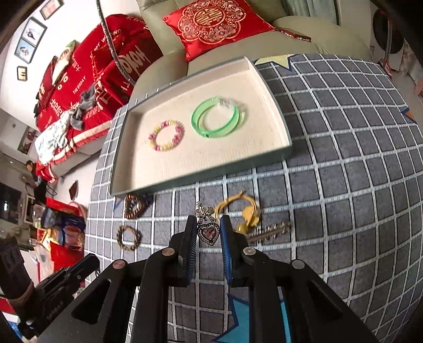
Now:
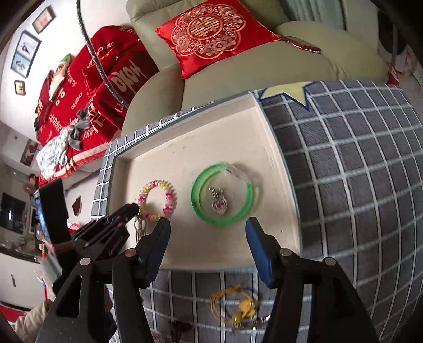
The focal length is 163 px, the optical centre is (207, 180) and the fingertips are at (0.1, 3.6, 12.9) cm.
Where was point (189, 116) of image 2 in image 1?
[195, 75]
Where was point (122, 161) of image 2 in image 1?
[133, 115]
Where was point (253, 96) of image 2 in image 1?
[248, 60]
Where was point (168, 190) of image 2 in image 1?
[177, 126]
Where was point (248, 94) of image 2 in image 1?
[244, 58]
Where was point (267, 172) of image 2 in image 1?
[258, 105]
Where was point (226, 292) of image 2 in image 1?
[228, 201]
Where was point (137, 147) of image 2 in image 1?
[148, 102]
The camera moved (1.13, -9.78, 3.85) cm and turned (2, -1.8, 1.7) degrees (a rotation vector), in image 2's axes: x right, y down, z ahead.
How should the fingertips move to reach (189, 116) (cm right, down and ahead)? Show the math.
Match in image 1: (195, 75)
Lens distortion: too large to triangulate
Estimated depth ≈ 23.5 cm
Right of the camera ≈ -2.8 cm
Down from the camera ≈ -9.7 cm
Offset = (right, down, depth) - fingertips = (-2.8, -9.7, 23.5) - (0.1, 3.6, 12.9) = (-2.9, -13.3, 10.6) cm
Between the fingers? no
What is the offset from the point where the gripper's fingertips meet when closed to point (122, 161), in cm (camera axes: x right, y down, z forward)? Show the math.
Match in image 1: (133, 115)
Lens distortion: too large to triangulate
Estimated depth ≈ 31.2 cm
Right of the camera ≈ -18.2 cm
Down from the camera ≈ -4.0 cm
Offset = (right, down, depth) - fingertips = (-18.2, -4.0, 31.2) - (0.1, 3.6, 12.9) = (-18.3, -7.6, 18.3) cm
Between the fingers? no
